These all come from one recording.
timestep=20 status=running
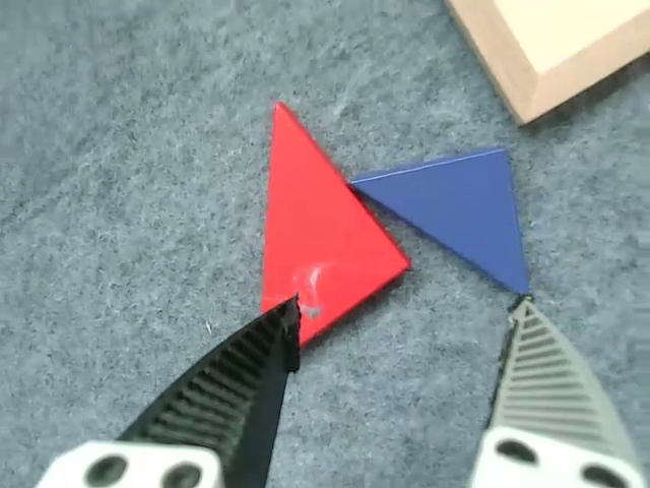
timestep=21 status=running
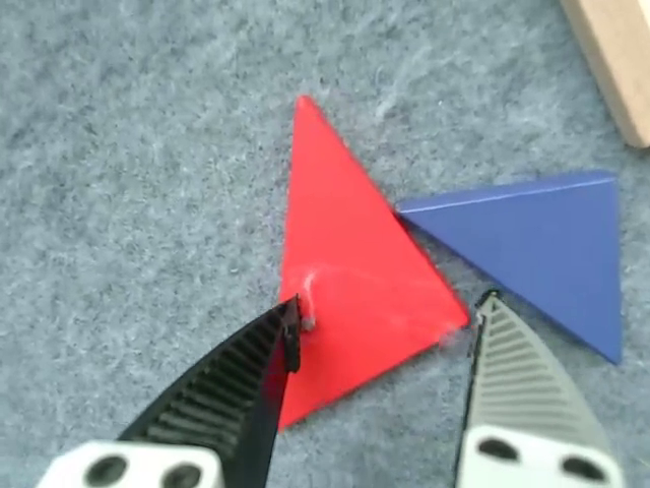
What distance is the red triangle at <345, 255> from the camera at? ~11.7 centimeters
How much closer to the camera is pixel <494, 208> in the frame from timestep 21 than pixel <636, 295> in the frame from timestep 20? 3.5 centimeters
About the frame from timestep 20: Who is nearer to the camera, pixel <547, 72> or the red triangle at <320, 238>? Pixel <547, 72>
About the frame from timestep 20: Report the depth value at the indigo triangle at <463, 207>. ~13.8 centimeters
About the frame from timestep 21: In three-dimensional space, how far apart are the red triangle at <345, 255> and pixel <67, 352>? ~9.9 centimeters
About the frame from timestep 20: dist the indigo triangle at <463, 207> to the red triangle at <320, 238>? ~4.6 centimeters
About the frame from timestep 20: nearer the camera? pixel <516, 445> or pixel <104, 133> Pixel <516, 445>
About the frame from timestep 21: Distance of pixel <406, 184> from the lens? ~11.6 centimeters
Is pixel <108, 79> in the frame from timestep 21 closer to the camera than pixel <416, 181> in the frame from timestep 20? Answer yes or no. Yes
